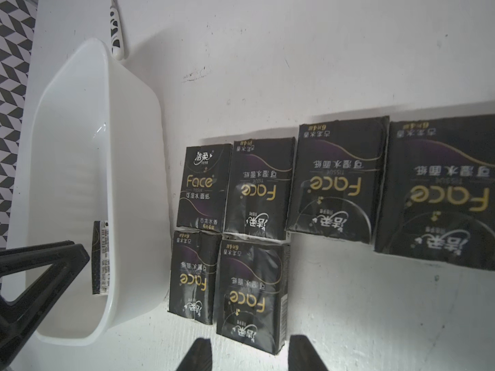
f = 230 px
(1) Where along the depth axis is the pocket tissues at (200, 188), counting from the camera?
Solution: About 0.170 m.
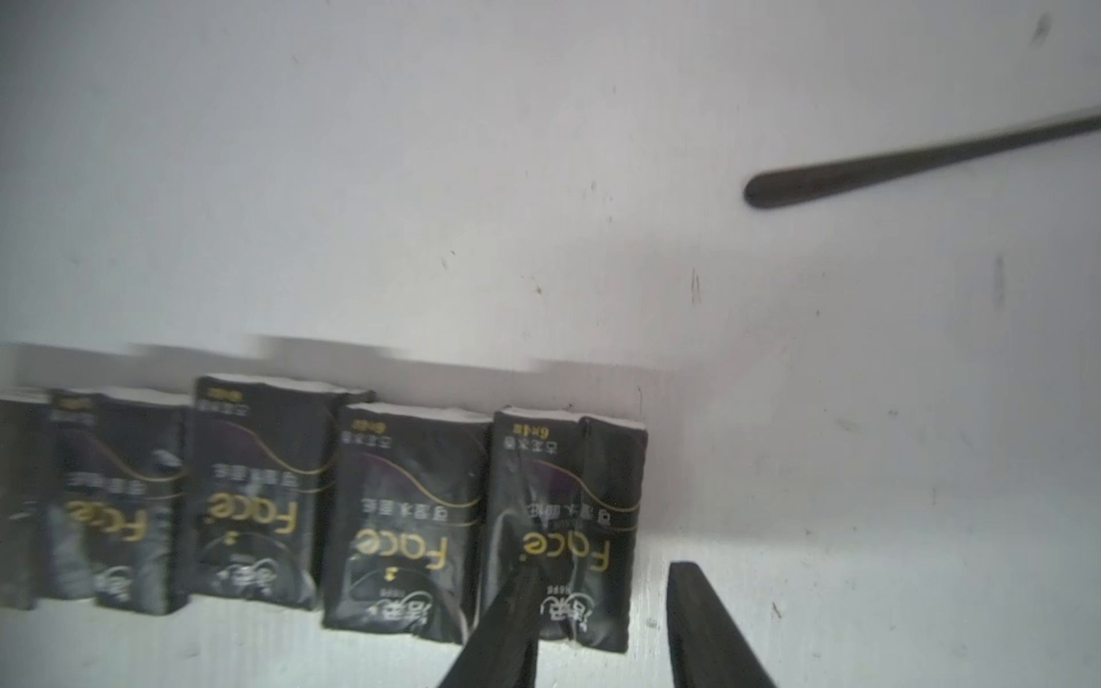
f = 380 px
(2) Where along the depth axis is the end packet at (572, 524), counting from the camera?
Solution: About 0.106 m.
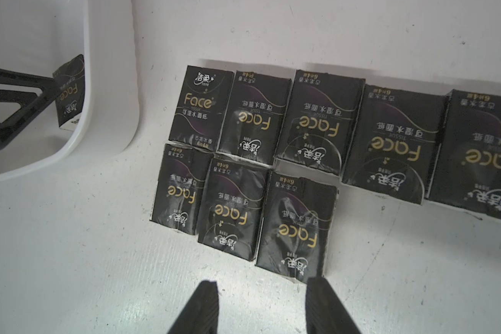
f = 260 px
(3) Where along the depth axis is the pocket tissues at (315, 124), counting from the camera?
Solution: About 0.168 m.
